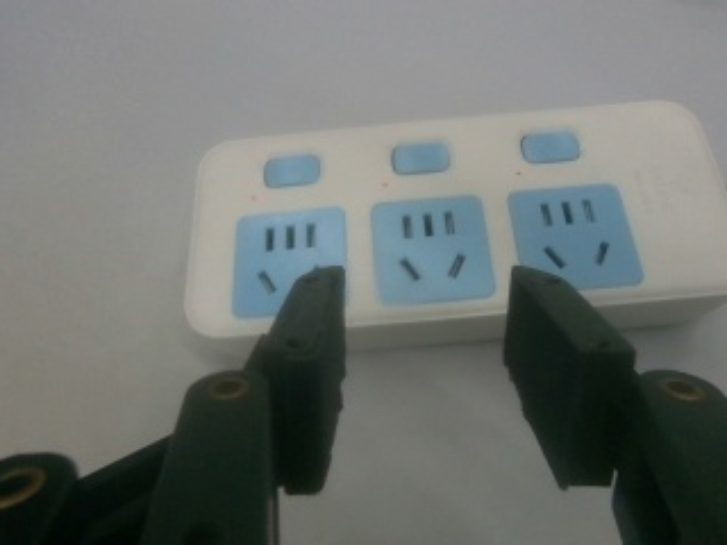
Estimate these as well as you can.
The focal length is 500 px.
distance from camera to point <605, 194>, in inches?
About 6 inches.
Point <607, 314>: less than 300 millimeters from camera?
yes
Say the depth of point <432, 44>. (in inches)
It's roughly 9 inches from the lens.
